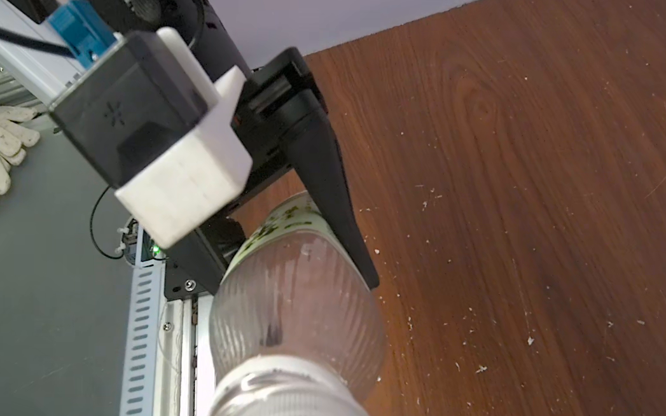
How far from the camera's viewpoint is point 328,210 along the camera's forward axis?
184 millimetres

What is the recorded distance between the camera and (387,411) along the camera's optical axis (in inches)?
15.11

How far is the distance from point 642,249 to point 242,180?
449 millimetres

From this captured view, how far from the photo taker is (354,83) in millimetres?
625

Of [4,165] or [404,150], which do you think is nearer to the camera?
[404,150]

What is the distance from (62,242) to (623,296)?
25.43 inches

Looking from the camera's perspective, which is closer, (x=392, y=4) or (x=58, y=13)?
(x=58, y=13)

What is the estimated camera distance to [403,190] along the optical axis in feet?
1.682

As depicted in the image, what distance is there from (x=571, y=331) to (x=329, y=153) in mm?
329

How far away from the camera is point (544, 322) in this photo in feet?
1.348

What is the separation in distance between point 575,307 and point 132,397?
442 millimetres

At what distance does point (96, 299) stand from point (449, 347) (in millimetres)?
409

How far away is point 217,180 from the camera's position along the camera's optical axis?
111mm

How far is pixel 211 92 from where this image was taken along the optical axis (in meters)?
0.126

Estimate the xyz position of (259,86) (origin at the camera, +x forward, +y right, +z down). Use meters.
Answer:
(0.174, -0.030, -0.045)

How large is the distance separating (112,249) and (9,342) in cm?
16.3

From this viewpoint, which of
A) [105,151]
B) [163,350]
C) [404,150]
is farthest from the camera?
[404,150]

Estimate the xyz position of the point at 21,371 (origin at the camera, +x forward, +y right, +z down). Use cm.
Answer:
(45.0, -36.9, 18.1)

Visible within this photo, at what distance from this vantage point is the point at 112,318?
47.2cm

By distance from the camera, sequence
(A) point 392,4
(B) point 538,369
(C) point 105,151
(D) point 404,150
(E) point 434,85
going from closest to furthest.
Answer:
(C) point 105,151 < (B) point 538,369 < (D) point 404,150 < (E) point 434,85 < (A) point 392,4

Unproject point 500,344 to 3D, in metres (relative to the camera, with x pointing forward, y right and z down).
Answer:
(0.404, 0.151, 0.118)

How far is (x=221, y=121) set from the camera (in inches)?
4.94

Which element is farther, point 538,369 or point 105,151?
point 538,369
